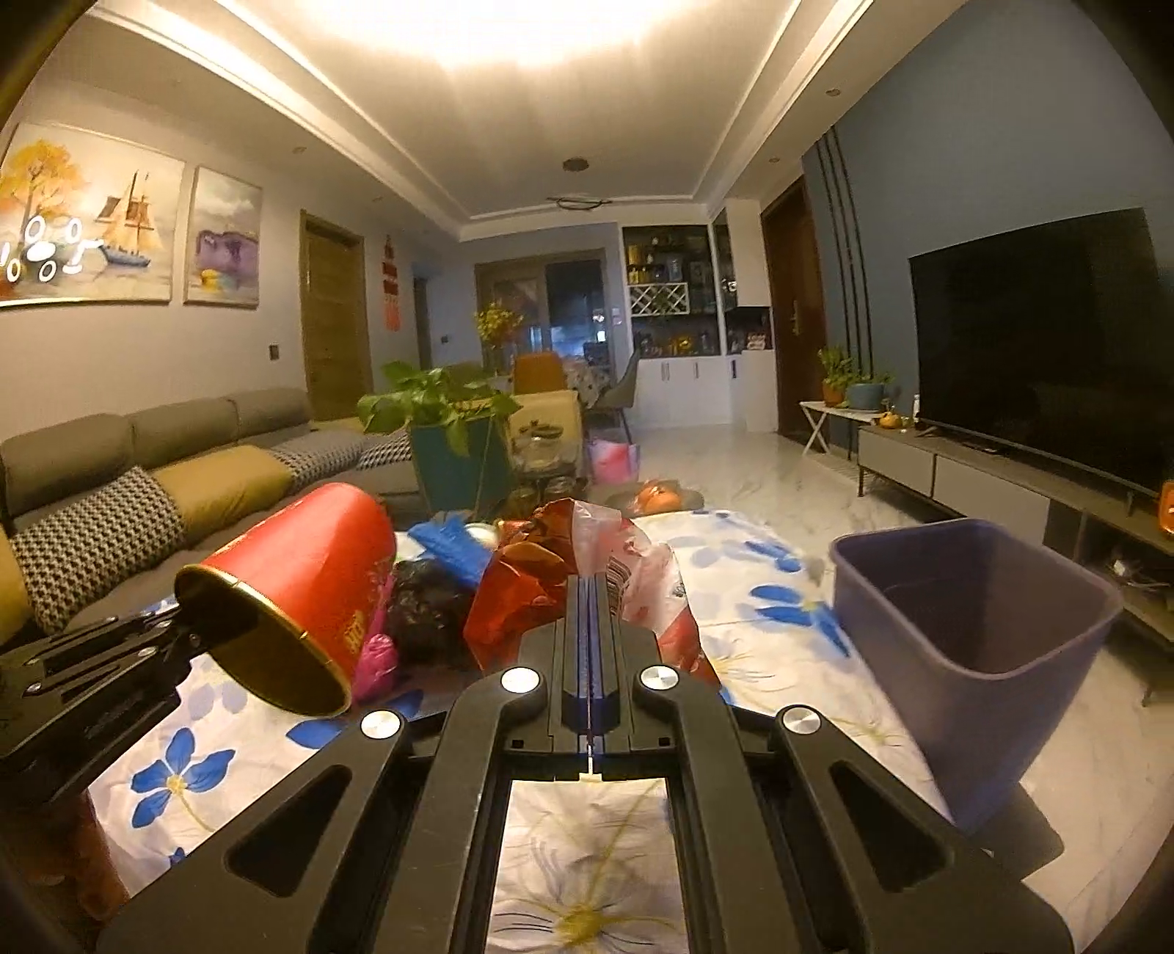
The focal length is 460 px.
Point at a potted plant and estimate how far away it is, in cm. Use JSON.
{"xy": [454, 422], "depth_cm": 66.3}
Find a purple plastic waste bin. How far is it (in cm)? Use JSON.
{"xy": [931, 607], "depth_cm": 35.6}
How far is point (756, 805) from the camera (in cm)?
4.8
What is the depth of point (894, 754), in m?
0.183
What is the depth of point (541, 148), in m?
2.967
